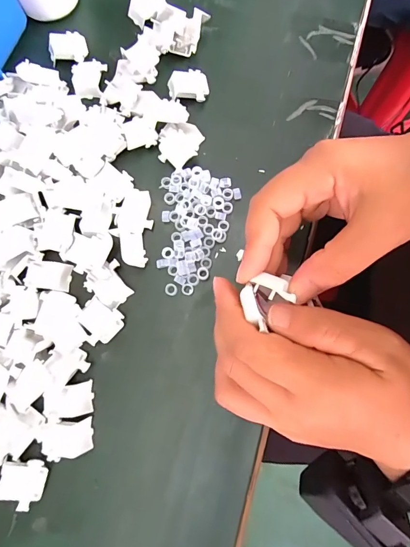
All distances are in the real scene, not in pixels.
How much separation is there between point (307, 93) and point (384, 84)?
660 millimetres

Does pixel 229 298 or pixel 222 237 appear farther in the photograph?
pixel 222 237

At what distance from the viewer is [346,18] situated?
0.302 meters

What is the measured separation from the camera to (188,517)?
0.875ft

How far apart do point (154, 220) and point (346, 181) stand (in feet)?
0.509

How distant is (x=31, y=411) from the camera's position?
277 millimetres

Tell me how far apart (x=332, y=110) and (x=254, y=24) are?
10.9cm

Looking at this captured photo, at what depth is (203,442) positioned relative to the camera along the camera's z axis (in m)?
0.271

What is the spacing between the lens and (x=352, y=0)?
30.5cm

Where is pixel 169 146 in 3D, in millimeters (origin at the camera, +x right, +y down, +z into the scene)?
(-28, -107, 292)

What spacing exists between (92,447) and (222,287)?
15.4 centimetres

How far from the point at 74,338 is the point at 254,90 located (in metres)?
0.249

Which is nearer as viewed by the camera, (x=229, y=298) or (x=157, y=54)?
(x=229, y=298)

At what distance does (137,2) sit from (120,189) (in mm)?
175

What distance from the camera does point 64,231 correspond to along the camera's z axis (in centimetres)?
28.1

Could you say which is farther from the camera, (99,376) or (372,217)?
(99,376)

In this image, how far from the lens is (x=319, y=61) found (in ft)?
0.987

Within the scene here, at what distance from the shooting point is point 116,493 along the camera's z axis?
27.4 cm

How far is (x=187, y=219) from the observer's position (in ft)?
0.938

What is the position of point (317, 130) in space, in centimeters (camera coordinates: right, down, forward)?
(9.5, -12.2, 29.2)

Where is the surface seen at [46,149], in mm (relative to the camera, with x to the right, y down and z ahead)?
(-118, -96, 271)

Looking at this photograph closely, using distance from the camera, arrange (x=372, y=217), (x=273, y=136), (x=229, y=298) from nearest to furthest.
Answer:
(x=372, y=217) < (x=229, y=298) < (x=273, y=136)

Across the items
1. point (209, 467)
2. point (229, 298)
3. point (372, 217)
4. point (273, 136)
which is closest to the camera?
point (372, 217)
